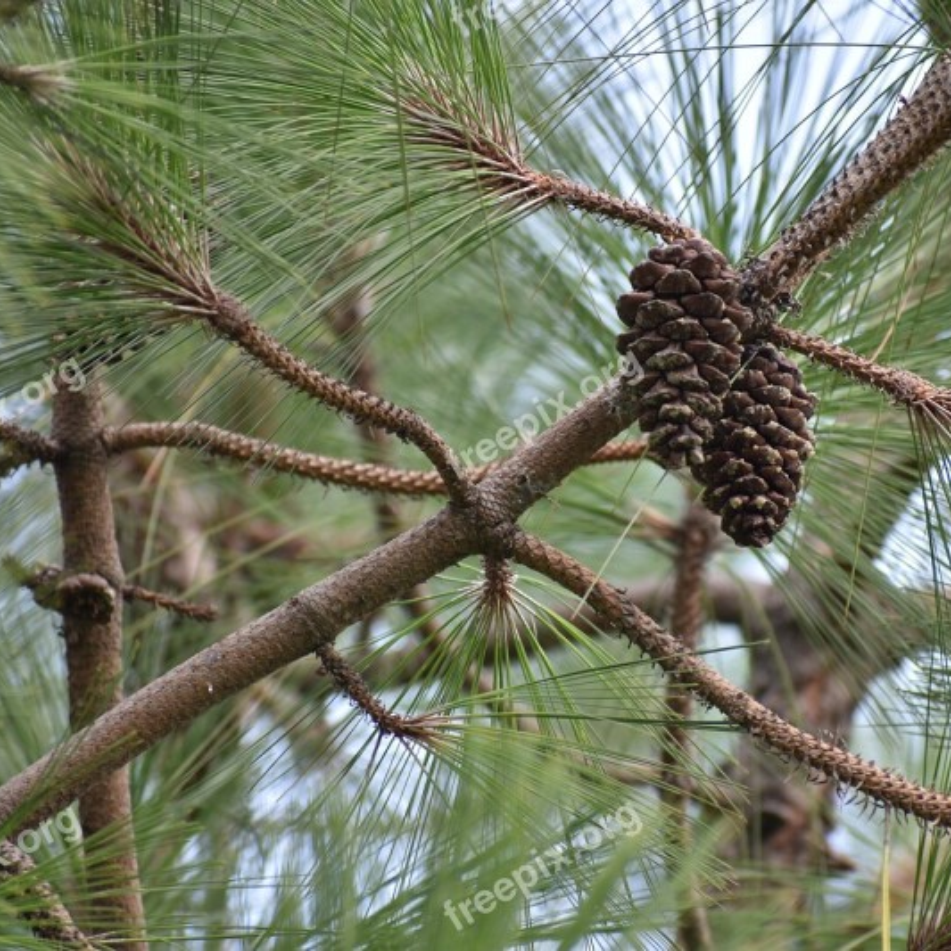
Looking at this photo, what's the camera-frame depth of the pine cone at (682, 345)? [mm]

843

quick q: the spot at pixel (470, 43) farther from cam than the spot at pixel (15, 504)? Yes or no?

no

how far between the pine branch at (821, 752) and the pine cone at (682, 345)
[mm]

158

